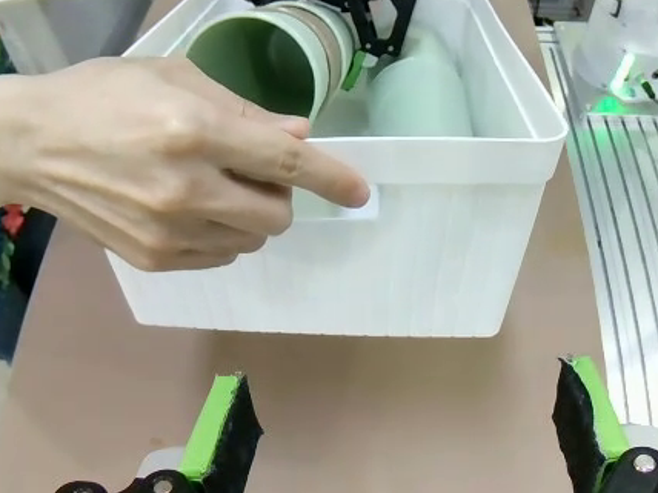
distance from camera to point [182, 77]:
21 centimeters
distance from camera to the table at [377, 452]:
46 centimeters
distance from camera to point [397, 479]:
45 centimeters
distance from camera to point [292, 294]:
34 centimeters
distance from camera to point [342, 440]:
47 centimeters
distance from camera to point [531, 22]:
73 centimeters
